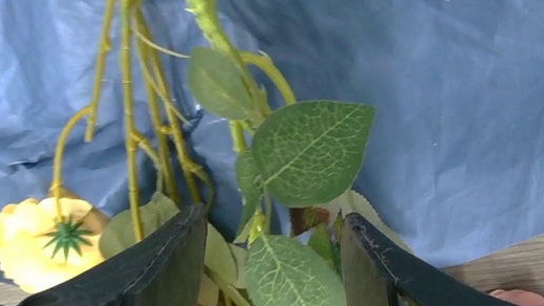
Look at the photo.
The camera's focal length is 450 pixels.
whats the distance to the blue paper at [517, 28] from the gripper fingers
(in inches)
~3.8 in
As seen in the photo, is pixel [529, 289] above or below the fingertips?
below
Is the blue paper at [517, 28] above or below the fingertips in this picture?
above
